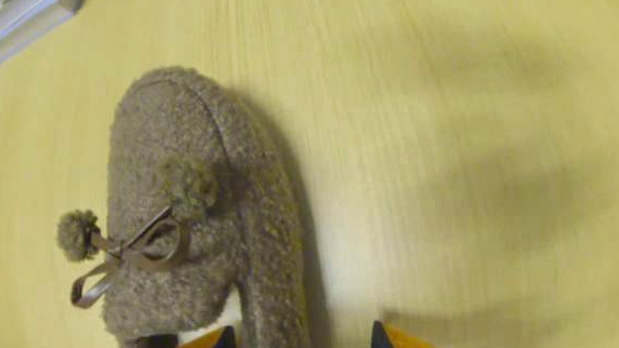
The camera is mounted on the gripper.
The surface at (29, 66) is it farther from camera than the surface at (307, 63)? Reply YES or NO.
YES.

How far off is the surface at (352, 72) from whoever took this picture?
201 mm.

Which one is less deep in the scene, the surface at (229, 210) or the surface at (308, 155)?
The surface at (229, 210).

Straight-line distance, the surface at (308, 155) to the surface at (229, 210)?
70 mm.

